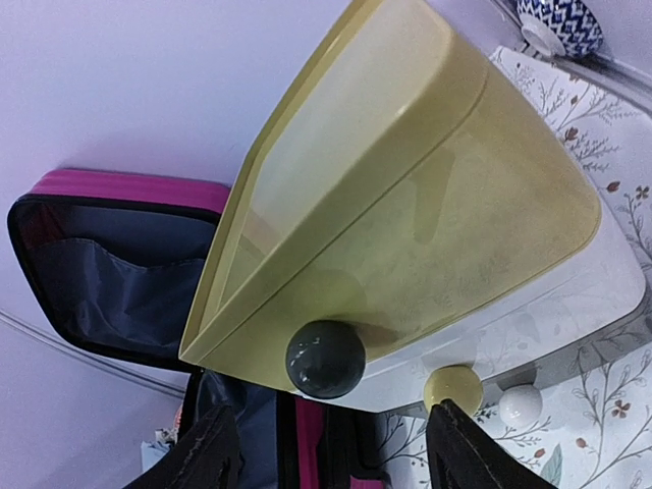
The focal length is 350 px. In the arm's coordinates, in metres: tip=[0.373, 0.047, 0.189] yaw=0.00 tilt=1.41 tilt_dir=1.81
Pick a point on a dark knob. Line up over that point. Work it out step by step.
Dark knob: at (323, 359)
Where the gripper would land: (568, 439)
Gap right in the picture: about 0.000 m
Gap up in the picture: about 0.021 m
Picture right, in the arm's axes = (cos(yaw), sin(yaw)) = (cos(0.00), sin(0.00)) = (1.000, 0.000)
Picture up, in the arm's axes = (-sin(yaw), cos(yaw)) = (0.000, 1.000)
Move = gap right * picture right + gap up * picture up = 0.000 * (1.000, 0.000) + 0.021 * (0.000, 1.000) = (0.000, 0.021) m
Target = tip + move = (0.373, 0.047) + (0.000, 0.021) = (0.373, 0.068) m
Length of the move = sqrt(0.000^2 + 0.021^2) = 0.021 m
Lined up to begin with (within 0.02 m)? 0.021 >= 0.02, so no
